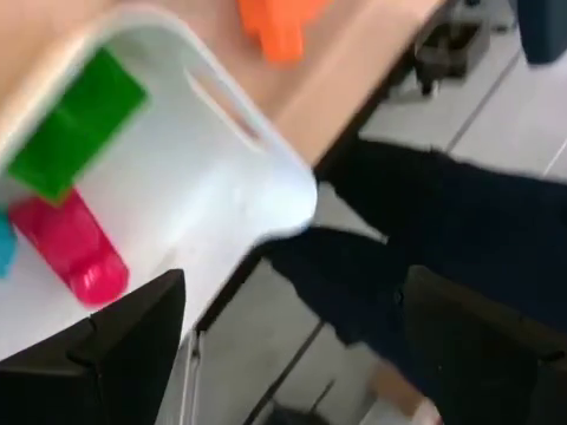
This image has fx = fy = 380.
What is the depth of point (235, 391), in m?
1.84
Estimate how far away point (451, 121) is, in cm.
209.9
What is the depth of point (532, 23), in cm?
120.9
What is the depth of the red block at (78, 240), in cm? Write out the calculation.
Real size ≈ 3.0 cm
Opposite edges: (49, 264), (100, 224)
Size in pixels = √((100 − 49)² + (264 − 224)²) = 65 px
Distance = focal length × real size / size in pixels = 380 × 3.0 / 65 = 17.5 cm
